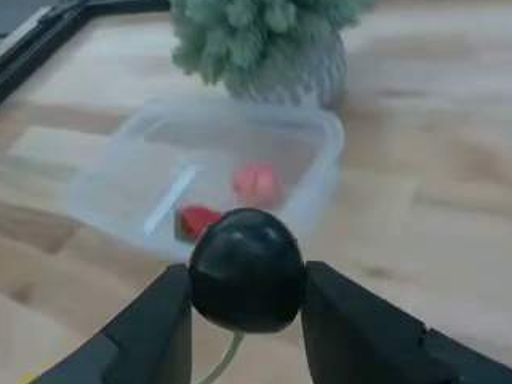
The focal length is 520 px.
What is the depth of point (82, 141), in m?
0.512
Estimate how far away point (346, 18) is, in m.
0.321
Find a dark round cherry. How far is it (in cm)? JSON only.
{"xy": [245, 269], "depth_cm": 10.1}
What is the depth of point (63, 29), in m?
0.723
